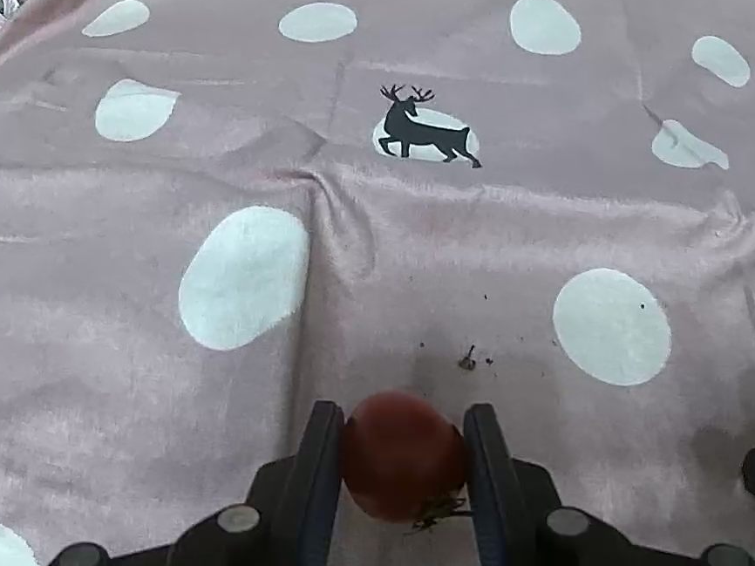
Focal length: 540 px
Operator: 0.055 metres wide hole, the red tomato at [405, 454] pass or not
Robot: yes
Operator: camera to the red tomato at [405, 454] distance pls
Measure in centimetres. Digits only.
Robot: 11
